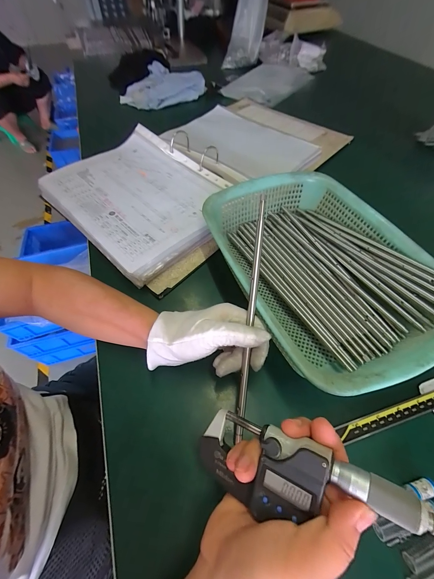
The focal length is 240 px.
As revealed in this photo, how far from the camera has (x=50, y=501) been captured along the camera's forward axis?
0.264 metres

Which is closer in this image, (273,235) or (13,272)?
(13,272)

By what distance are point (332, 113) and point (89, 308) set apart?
905 mm

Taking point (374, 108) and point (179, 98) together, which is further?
point (374, 108)

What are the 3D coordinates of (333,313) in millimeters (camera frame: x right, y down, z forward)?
(146, 31, 304)

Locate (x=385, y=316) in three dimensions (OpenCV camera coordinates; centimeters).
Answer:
(20.3, 3.2, 29.3)

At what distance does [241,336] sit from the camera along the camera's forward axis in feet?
0.742

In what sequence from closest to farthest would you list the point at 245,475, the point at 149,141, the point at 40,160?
the point at 245,475
the point at 149,141
the point at 40,160

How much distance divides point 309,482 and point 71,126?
185.2 centimetres

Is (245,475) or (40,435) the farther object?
(40,435)

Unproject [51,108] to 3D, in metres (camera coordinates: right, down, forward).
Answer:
(-0.999, -1.088, 1.435)

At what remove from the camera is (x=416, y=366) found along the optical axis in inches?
8.45

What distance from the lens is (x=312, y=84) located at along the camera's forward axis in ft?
2.374

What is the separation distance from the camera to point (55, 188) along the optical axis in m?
0.401

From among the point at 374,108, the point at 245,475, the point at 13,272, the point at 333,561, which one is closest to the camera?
the point at 333,561

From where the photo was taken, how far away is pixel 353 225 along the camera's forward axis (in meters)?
0.356

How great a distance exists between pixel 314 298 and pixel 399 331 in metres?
0.099

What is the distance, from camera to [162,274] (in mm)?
352

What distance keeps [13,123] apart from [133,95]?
1.241 metres

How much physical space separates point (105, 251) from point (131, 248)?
0.045 metres

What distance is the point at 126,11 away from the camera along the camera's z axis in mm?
1656

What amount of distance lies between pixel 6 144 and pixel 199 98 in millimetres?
1567

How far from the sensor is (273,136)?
0.557 metres
